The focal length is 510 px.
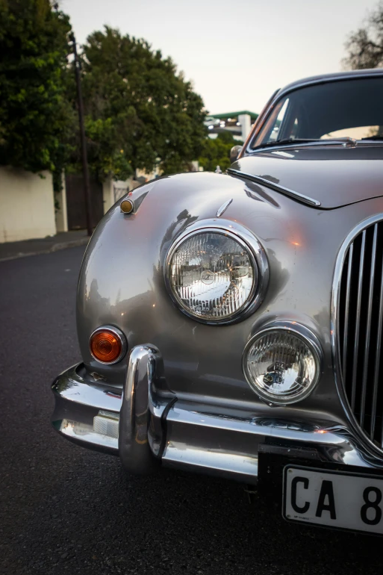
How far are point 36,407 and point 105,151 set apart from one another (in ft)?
62.7

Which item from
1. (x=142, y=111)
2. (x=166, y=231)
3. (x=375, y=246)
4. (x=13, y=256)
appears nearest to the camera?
(x=375, y=246)

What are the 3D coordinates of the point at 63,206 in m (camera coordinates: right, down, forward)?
(-4.64, -2.95, 18.68)

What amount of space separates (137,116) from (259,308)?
91.4 ft

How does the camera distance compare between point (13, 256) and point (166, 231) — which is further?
point (13, 256)

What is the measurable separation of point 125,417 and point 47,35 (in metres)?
13.6

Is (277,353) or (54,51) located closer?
(277,353)

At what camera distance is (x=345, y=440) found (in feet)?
4.38

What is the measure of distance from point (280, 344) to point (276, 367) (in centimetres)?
7

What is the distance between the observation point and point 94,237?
181cm

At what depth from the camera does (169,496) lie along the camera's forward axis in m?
1.97

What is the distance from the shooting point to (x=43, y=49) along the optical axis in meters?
12.7

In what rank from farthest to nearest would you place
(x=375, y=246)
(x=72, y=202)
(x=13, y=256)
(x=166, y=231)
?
(x=72, y=202)
(x=13, y=256)
(x=166, y=231)
(x=375, y=246)

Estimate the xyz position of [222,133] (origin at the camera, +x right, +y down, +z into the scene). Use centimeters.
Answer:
(471, -2316, 7706)

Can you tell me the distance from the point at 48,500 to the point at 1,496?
0.62 feet

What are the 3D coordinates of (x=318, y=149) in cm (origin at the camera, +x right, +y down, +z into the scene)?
(55, -60, 223)

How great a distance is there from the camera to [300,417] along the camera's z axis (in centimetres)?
143

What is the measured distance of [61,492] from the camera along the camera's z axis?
2.02 metres

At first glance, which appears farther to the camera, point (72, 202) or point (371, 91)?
point (72, 202)

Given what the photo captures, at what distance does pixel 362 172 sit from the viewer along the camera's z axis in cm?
167

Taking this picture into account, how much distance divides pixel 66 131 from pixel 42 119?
2509mm

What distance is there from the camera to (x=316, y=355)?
53.8 inches

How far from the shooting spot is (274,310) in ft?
4.80
